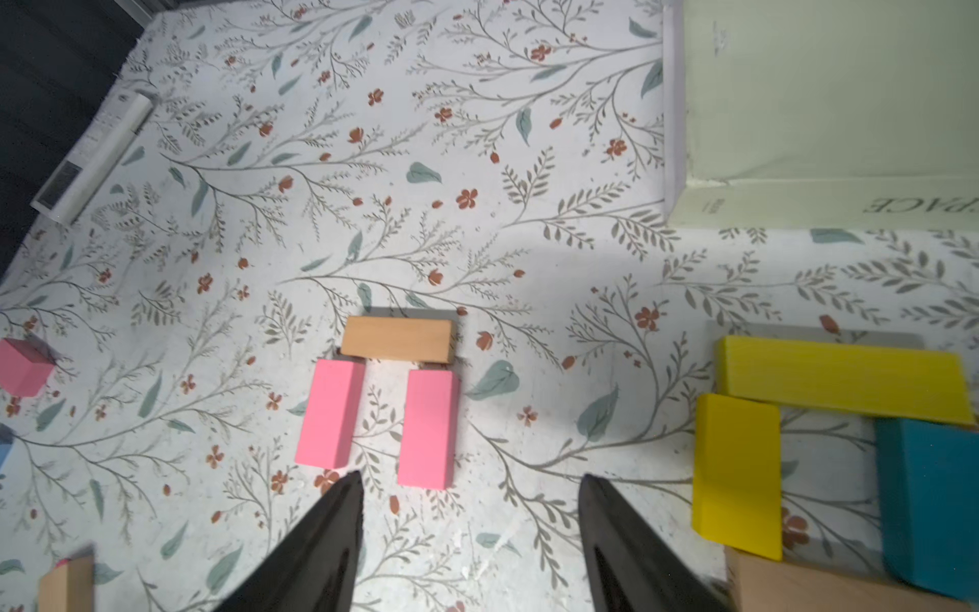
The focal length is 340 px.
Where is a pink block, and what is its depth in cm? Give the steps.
Pixel: (338, 377)
Opposite edges: (306, 409), (355, 418)
Apparent size = √((355 − 306)² + (418 − 409)²) = 50 px
True size ≈ 3.2 cm
Depth = focal length × true size ÷ apparent size = 340 × 3.2 ÷ 50 = 21.8 cm
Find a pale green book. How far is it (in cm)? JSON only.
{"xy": [821, 109], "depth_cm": 17.0}
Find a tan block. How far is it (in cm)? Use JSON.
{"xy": [395, 338], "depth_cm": 22.0}
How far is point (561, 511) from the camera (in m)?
0.182
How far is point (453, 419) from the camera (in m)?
0.202
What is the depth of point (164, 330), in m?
0.289
